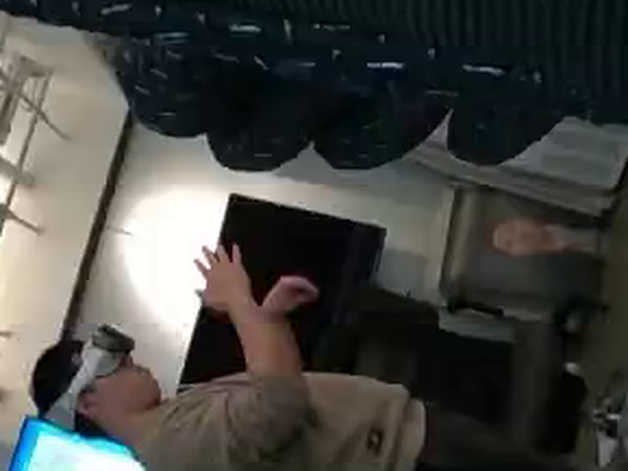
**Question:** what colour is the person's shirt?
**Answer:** tan / greyish brown

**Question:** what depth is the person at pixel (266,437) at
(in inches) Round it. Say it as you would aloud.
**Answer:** fifty-six inches

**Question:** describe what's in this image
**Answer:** A tilted indoor view of someone wearing a headset with their hands raised, with a dark flat panel behind them, patterned dark fabric across the top and a bright screen in the bottom corner.

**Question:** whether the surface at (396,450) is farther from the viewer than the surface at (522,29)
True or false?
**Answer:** true

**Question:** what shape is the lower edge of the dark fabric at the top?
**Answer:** scalloped, rounded lobes

